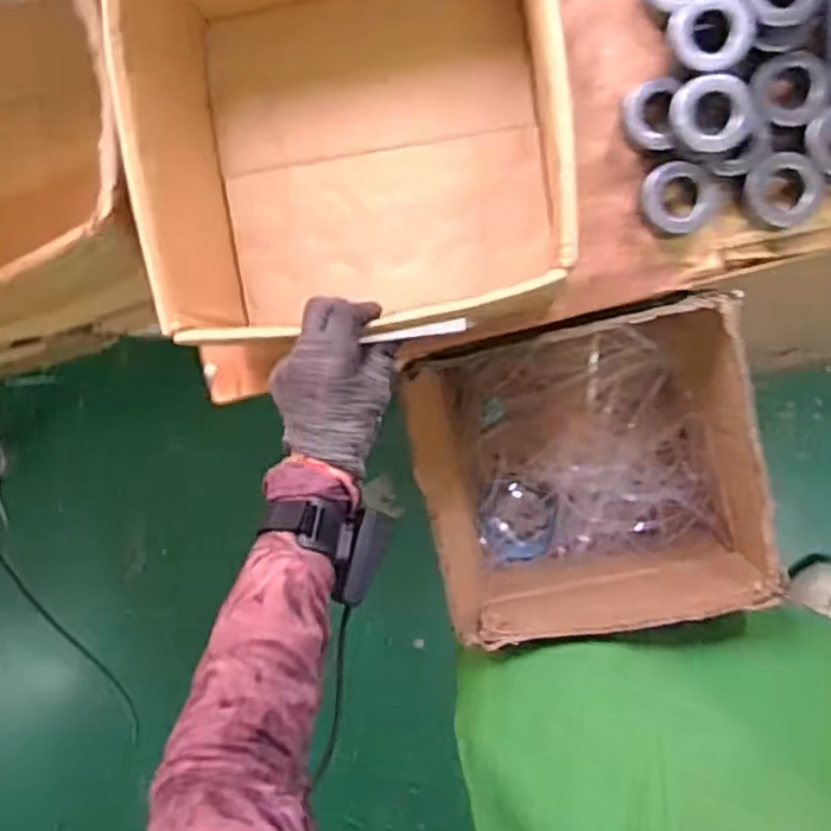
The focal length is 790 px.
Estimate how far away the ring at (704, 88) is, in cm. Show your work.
Edge pixels: (668, 115), (756, 115)
Physical size ≈ 7.1 cm
Size in the image = 756 - 668 = 88 px
Depth = focal length × physical size / size in the image = 790 × 7.1 / 88 = 63.7 cm
